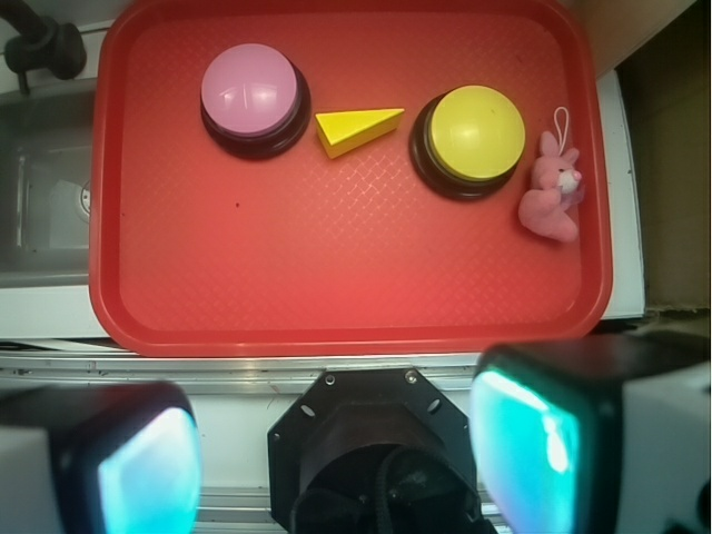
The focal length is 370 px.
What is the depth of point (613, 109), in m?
0.31
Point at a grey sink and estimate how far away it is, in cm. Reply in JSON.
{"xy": [43, 189], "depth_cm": 28.5}
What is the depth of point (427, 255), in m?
0.29
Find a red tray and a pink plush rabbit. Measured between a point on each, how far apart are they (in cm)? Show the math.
Red tray: pixel (334, 339), depth ≈ 28.0 cm
Pink plush rabbit: pixel (551, 189), depth ≈ 27.3 cm
Difference in the image plane ≈ 20.1 cm
Depth difference = 28.0 − 27.3 = 0.7 cm
Total distance = √(difference in the image plane² + depth difference²) = √(20.1² + 0.7²) = 20.1 cm
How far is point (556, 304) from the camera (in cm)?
29.4
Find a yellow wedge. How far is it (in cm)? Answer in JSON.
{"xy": [356, 129], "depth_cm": 26.6}
